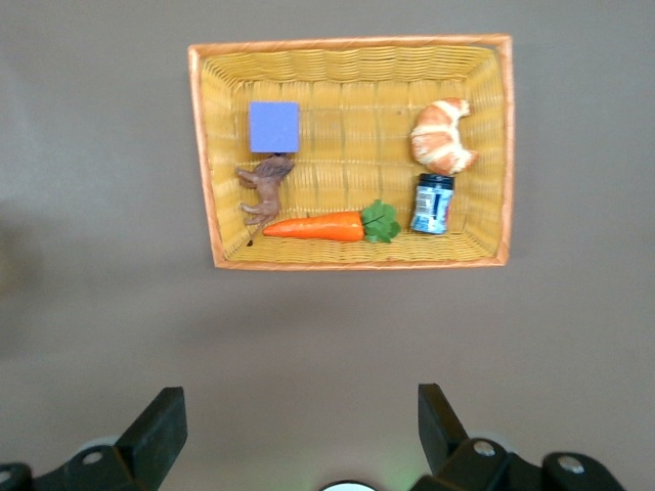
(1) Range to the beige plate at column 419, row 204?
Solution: I can't tell, because I don't see any beige plate.
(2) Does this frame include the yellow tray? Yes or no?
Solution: yes
